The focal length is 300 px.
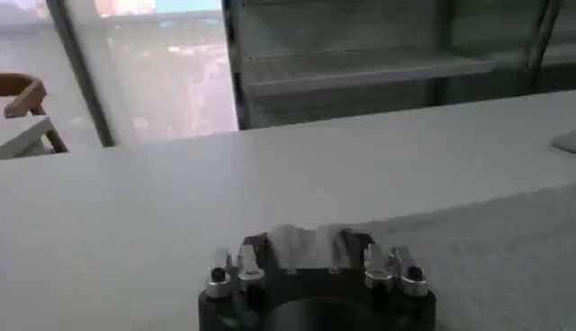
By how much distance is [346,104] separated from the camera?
54.92 inches

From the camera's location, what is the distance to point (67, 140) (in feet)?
4.989

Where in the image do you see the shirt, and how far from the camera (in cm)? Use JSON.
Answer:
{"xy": [496, 243], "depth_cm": 20.5}

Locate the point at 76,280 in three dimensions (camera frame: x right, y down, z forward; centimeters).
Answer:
(-14.3, 7.8, 20.0)

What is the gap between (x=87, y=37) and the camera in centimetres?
129.7

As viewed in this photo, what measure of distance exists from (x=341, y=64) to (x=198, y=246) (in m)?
0.941

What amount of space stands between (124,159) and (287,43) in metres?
1.041

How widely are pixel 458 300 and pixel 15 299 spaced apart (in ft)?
0.903

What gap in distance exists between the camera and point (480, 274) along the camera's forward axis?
185mm

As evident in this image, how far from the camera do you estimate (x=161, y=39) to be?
4.391ft

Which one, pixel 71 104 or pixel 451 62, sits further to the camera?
pixel 71 104

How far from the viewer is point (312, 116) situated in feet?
4.578

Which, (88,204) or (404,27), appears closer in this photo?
(88,204)

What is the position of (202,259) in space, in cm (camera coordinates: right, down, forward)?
(-6.0, 6.6, 20.9)

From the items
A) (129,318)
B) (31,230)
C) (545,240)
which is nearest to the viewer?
(129,318)

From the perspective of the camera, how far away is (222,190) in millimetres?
278

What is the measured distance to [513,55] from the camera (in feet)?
3.270

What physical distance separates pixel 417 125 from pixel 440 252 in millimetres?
211
